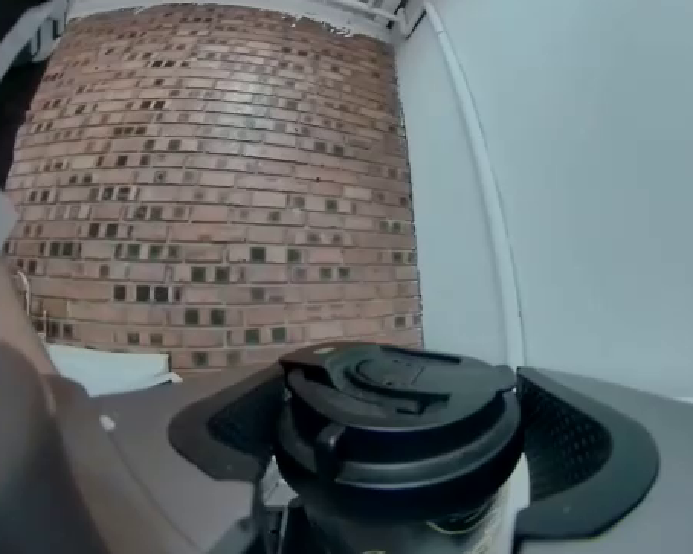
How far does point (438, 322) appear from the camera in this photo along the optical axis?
74.9 centimetres

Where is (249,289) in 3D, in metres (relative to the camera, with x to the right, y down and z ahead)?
(-0.289, 0.038, 0.689)

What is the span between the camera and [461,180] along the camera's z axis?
0.615 metres

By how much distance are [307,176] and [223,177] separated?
27.8cm

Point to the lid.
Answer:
[393,399]

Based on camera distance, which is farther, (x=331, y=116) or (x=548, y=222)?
(x=331, y=116)

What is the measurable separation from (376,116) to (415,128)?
0.193 metres

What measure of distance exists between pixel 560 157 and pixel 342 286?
2.300ft

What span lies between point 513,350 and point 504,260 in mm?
221

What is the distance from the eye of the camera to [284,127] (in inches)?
30.08

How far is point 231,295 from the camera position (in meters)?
0.672

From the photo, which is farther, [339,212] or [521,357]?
[339,212]

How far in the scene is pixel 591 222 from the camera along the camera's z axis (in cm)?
27.5

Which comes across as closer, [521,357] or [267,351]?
[521,357]

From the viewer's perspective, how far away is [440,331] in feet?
2.431

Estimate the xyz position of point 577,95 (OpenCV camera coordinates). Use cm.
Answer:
(45.8, -37.9, 23.9)

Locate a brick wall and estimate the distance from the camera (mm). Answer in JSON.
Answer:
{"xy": [209, 177], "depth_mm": 679}

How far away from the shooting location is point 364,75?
2.936 ft

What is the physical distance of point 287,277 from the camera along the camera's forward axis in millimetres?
724
